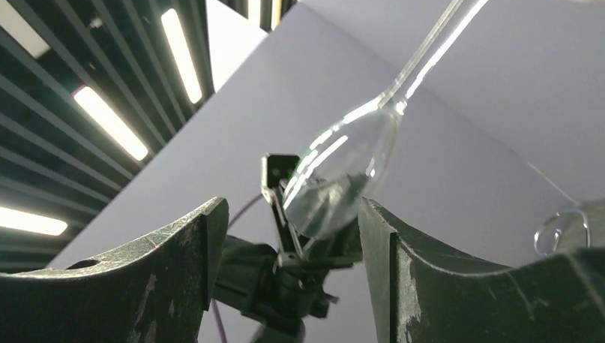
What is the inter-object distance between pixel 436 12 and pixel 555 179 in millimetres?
521

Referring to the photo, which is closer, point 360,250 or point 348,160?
point 348,160

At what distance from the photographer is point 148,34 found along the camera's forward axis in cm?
214.4

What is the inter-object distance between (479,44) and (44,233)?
3299mm

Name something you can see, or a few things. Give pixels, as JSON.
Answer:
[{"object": "bowl", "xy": [341, 169]}]

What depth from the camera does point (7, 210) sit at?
2.181m

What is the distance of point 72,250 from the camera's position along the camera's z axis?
70.1cm

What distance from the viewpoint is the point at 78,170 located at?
254.7cm

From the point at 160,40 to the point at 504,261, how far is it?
7.857ft

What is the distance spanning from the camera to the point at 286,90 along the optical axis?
0.817 m

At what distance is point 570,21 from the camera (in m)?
0.497

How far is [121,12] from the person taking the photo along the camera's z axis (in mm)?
1871

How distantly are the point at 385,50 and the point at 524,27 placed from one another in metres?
0.325

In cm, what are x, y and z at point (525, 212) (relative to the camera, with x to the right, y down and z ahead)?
(54.6, 9.9, 78.6)

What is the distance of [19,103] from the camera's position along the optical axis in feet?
5.774

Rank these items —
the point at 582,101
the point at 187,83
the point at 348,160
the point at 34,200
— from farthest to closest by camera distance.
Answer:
the point at 187,83
the point at 34,200
the point at 582,101
the point at 348,160

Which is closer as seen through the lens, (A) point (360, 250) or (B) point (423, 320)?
(B) point (423, 320)

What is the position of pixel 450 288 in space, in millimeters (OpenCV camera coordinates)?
(26, 20, 56)
